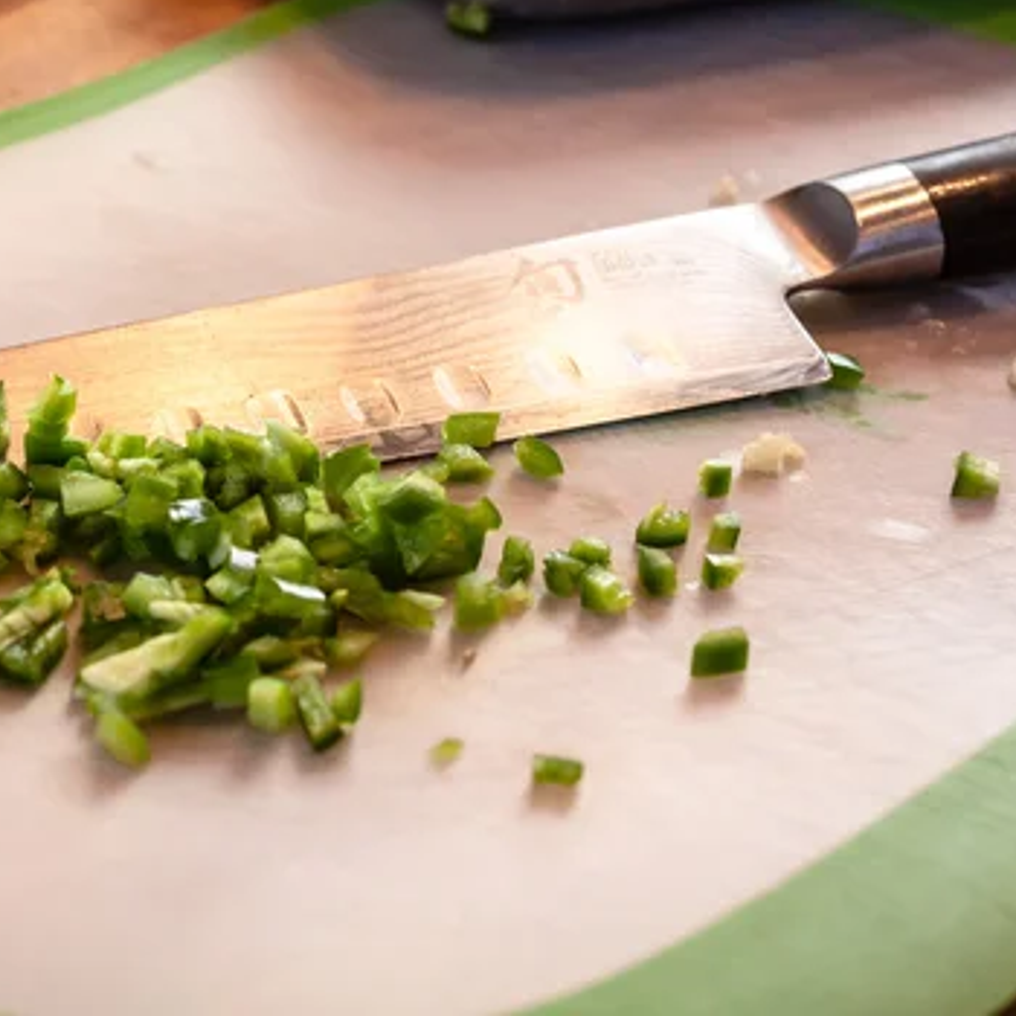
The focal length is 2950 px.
(1) I'm curious how wide the chopped green pepper at (155, 663) is. Roughly is fine.
Solution: ~7 mm
